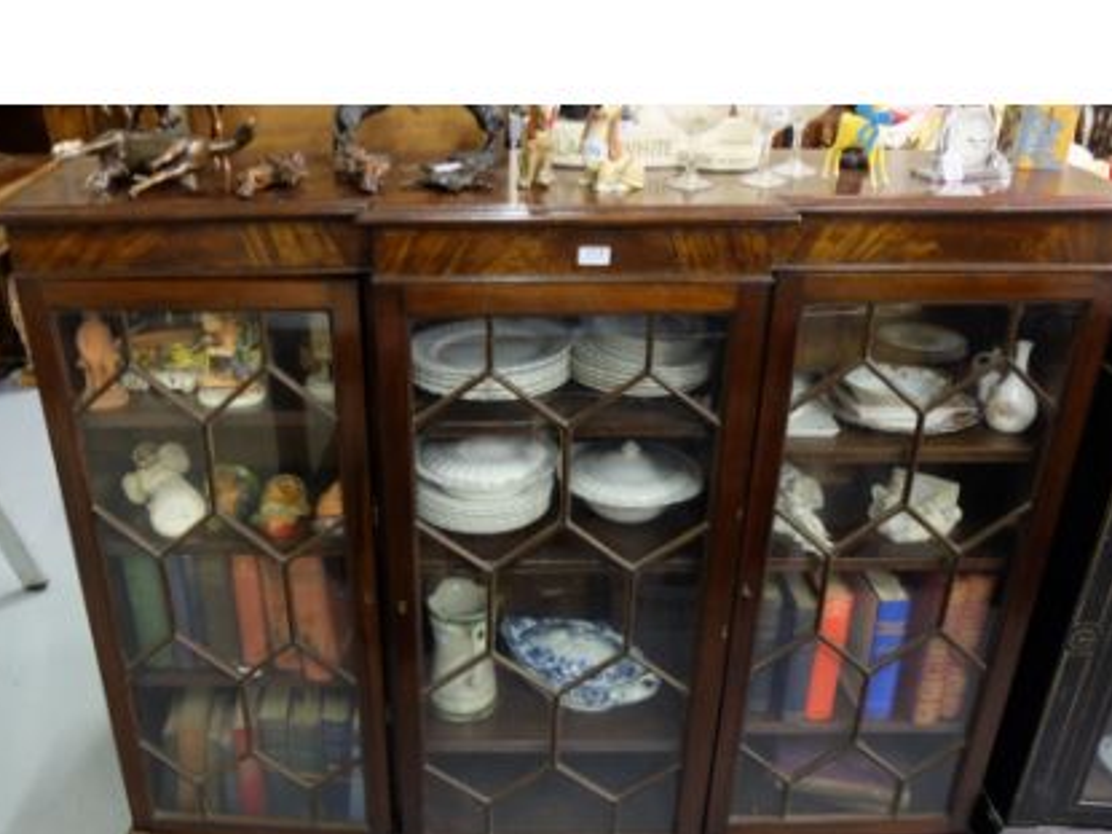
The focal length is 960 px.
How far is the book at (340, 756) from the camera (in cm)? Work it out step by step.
Edge pixels: (340, 691), (343, 823)
Actual size ≈ 21.3 cm
Apparent size = √((343 - 340)² + (823 - 691)²) = 132 px
Depth = focal length · actual size / apparent size = 960 · 21.3 / 132 = 154.9 cm
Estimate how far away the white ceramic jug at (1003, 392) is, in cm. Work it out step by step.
Edge pixels: (1017, 340), (1025, 431)
Actual size ≈ 12.6 cm
Apparent size = √((1025 - 1017)² + (431 - 340)²) = 91 px
Depth = focal length · actual size / apparent size = 960 · 12.6 / 91 = 132.9 cm
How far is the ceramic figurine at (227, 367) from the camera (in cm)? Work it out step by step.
Edge pixels: (231, 314), (231, 409)
Actual size ≈ 12.6 cm
Apparent size = 409 - 314 = 95 px
Depth = focal length · actual size / apparent size = 960 · 12.6 / 95 = 127.3 cm
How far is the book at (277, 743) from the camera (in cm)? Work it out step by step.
Edge pixels: (271, 685), (280, 816)
Actual size ≈ 21.3 cm
Apparent size = √((280 - 271)² + (816 - 685)²) = 131 px
Depth = focal length · actual size / apparent size = 960 · 21.3 / 131 = 156.1 cm
